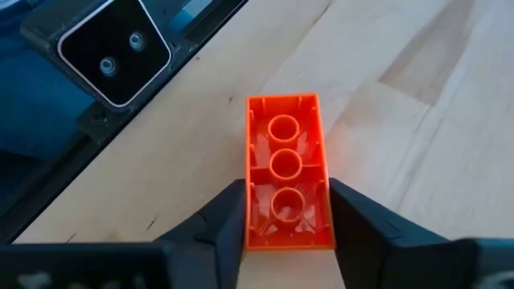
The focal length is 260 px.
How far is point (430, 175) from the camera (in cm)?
11.8
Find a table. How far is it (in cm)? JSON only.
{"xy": [418, 120], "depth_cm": 13.0}
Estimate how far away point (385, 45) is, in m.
0.152
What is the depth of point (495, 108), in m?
0.129
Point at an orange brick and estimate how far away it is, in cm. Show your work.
Position in the image: (287, 170)
Edge pixels: (287, 95), (290, 250)
Size in the image = sqrt((290 - 287)^2 + (250 - 95)^2) = 155 px
Real size: about 6.2 cm
Depth = focal length * real size / size in the image = 260 * 6.2 / 155 = 10.4 cm
